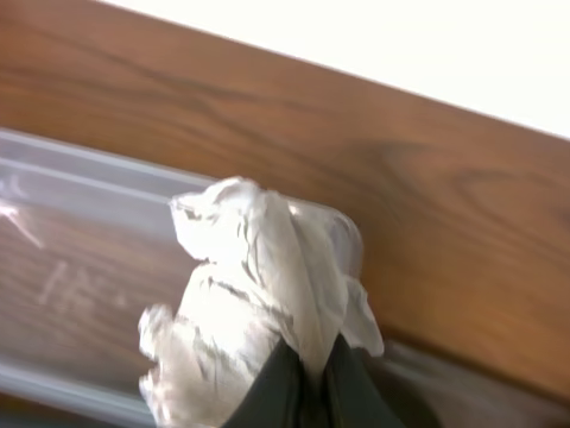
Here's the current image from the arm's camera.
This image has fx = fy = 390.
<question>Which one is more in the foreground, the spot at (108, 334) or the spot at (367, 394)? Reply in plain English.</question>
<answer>The closer one is the spot at (367, 394).</answer>
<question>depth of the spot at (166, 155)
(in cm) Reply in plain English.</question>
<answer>The camera is 37.1 centimetres from the spot at (166, 155).</answer>
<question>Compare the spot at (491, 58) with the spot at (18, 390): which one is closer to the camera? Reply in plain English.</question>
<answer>It looks like the spot at (18, 390) is nearer.</answer>
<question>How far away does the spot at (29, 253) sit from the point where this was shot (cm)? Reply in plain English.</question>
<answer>31.9 centimetres, roughly.</answer>
